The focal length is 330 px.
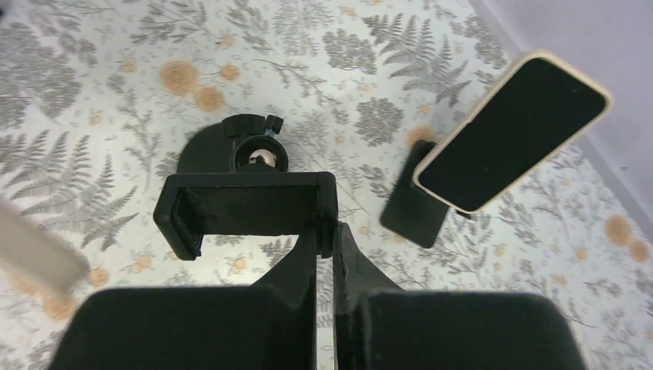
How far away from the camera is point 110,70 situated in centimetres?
35.3

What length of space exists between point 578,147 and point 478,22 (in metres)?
0.214

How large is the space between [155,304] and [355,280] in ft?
0.183

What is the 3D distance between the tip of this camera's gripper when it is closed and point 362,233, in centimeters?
23.3

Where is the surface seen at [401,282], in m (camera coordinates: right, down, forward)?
(0.082, 0.106, 0.377)

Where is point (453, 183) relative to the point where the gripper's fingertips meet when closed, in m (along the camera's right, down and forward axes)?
(0.117, -0.023, 0.163)

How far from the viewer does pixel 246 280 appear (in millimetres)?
350

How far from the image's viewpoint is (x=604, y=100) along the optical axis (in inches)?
9.00

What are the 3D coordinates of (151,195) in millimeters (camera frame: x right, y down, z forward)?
(-185, 7, 344)

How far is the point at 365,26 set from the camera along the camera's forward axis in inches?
16.13

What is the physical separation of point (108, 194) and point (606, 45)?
0.569 m

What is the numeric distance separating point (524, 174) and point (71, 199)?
1.412 feet

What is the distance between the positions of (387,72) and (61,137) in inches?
14.30

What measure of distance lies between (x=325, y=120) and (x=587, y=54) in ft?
1.075

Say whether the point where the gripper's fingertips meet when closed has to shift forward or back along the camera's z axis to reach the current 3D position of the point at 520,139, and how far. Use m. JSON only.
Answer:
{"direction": "forward", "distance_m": 0.115}

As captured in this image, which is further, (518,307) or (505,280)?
(505,280)

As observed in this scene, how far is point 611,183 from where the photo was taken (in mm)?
447

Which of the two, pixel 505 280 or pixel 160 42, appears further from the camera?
pixel 505 280

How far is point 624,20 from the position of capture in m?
0.350

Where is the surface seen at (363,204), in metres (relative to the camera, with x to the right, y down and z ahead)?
(0.039, 0.018, 0.381)

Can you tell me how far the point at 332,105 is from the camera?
39.0cm

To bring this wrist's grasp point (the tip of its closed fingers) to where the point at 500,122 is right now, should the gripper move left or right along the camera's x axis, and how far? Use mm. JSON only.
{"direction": "right", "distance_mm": 136}

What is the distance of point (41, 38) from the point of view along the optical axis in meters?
0.345

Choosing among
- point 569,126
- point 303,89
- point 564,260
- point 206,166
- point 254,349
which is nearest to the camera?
point 254,349

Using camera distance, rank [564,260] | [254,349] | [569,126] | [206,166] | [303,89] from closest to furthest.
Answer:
[254,349] → [569,126] → [206,166] → [303,89] → [564,260]

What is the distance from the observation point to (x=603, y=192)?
1.439 ft

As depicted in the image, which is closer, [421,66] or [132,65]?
[132,65]
